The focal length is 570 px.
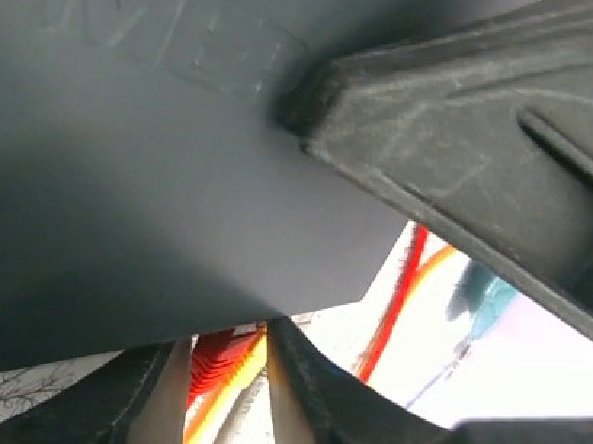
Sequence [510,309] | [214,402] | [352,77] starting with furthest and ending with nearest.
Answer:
[510,309] → [214,402] → [352,77]

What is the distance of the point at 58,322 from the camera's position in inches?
3.01

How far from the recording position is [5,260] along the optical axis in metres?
0.064

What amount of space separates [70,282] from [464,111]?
66 millimetres

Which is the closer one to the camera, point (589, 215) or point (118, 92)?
point (118, 92)

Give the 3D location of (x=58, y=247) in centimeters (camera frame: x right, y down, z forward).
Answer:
(-3.0, 0.3, 7.0)

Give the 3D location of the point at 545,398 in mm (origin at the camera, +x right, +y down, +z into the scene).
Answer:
(259, 185, 617)

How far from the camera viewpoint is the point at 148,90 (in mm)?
69

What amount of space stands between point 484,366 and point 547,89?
624mm

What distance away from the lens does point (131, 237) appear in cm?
8.0

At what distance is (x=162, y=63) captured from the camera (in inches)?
2.68

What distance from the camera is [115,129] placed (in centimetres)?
6.7

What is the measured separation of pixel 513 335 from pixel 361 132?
1.995 ft

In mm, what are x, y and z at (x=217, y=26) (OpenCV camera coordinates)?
(-10, -25, 73)

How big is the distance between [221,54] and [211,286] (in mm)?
45

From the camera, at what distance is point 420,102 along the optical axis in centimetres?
9.1

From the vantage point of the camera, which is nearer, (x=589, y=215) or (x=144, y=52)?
(x=144, y=52)

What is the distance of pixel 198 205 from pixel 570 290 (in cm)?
8.3

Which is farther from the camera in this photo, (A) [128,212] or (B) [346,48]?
(B) [346,48]

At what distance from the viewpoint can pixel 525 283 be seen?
0.371ft

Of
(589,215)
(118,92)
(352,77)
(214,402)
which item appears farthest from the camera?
(214,402)

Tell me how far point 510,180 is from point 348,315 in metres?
0.167

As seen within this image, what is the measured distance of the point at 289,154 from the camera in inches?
4.00
